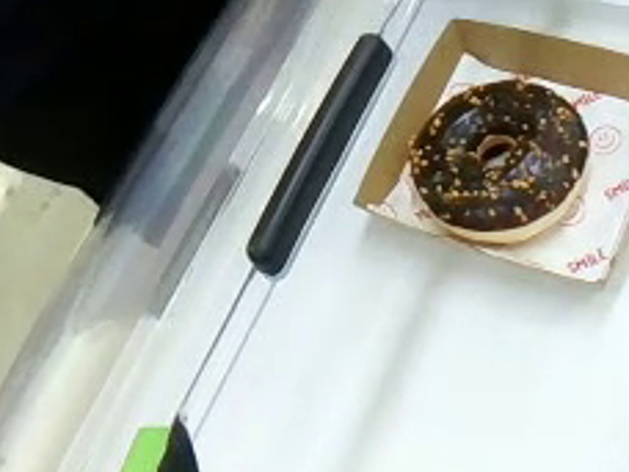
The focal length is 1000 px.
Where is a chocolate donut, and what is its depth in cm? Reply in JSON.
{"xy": [497, 161], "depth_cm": 51.3}
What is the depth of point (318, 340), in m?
0.509
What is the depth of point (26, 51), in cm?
62.7
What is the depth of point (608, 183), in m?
0.516
